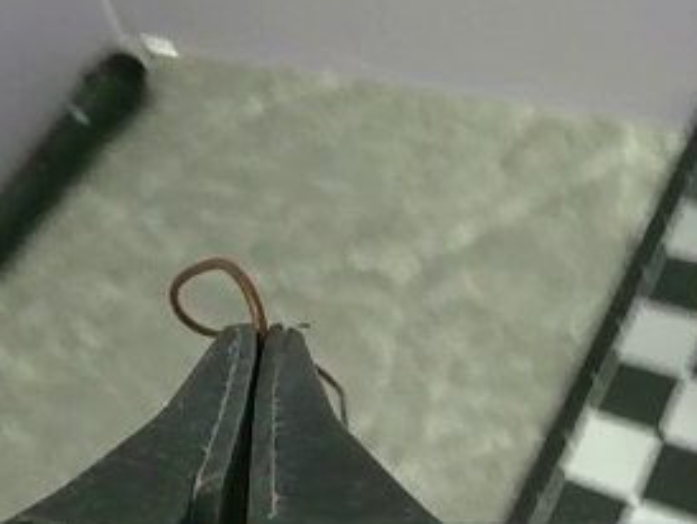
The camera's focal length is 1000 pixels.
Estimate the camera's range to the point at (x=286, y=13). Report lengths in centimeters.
74.7 cm
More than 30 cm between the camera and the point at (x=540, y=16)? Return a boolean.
true
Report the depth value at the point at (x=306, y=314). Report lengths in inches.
24.3 in
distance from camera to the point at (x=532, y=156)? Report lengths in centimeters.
65.1 cm
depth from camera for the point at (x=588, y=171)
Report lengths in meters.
0.628 m
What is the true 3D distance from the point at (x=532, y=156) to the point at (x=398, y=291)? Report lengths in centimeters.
13.0 cm
